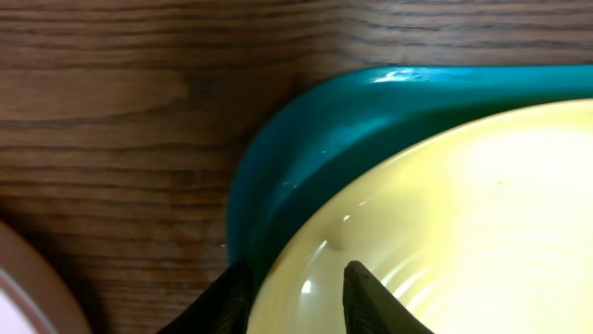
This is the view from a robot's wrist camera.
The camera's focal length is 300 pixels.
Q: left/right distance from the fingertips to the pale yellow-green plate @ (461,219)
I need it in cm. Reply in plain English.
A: 5.9 centimeters to the right, roughly.
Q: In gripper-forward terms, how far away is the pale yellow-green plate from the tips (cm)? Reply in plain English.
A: Something like 1.6 centimeters.
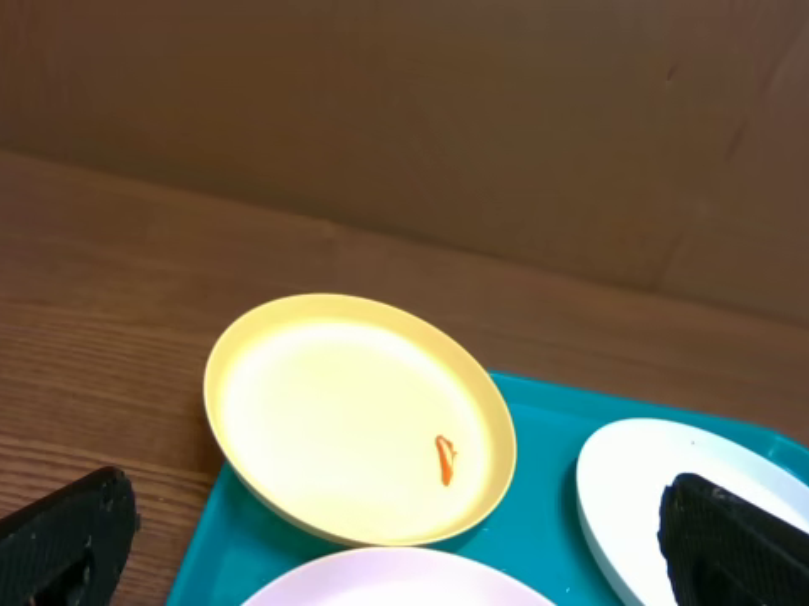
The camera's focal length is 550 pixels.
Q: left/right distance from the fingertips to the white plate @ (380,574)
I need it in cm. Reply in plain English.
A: 0.8 centimeters to the left, roughly.
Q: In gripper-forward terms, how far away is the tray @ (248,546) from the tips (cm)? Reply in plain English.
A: Something like 11.0 centimeters.
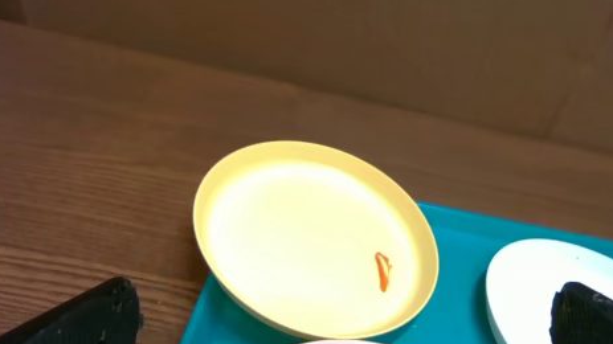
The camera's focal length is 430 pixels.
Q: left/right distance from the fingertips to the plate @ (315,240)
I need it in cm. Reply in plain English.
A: 2.3 centimeters to the left, roughly.
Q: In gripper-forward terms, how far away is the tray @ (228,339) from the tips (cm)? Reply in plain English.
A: Something like 11.0 centimeters.
